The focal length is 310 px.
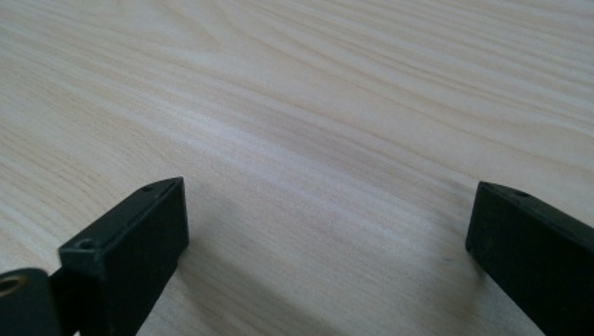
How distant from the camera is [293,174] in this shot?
10.9cm

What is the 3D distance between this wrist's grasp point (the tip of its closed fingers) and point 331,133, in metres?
0.021

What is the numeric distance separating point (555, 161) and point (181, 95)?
0.481 ft

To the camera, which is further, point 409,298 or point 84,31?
point 84,31

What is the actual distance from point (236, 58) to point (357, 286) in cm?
10.6

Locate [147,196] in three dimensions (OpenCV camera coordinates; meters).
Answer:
(-0.035, 0.007, 0.071)

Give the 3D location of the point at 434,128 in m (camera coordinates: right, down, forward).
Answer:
(0.054, -0.016, 0.119)

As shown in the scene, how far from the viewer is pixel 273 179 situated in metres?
0.108

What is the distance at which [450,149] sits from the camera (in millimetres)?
114

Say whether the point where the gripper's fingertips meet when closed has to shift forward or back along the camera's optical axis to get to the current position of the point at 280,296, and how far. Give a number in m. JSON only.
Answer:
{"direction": "back", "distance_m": 0.022}

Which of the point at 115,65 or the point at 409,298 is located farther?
the point at 115,65

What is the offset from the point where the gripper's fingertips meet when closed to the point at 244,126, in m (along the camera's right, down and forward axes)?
(-0.029, -0.023, 0.007)

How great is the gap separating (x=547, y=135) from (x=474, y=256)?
0.205 feet

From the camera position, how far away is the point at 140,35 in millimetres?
143

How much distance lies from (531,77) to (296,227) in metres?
0.122

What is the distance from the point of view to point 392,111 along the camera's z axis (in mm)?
123

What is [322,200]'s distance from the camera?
4.11 inches

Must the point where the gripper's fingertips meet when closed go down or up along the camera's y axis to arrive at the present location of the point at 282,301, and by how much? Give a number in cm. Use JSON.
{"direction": "down", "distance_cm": 3.3}

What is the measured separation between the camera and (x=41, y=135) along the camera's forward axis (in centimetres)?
11.7

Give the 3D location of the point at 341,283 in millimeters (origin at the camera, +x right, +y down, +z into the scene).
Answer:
(14, 35, 92)

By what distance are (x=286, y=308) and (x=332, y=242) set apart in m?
0.024

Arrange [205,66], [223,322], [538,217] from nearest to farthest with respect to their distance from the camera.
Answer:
[538,217] → [223,322] → [205,66]

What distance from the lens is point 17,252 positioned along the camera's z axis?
0.096m

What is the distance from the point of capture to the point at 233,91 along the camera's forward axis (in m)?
0.127

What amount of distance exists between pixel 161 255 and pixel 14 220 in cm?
6.8

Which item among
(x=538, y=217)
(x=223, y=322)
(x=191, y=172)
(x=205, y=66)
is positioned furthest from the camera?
(x=205, y=66)

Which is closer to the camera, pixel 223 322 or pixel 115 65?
pixel 223 322
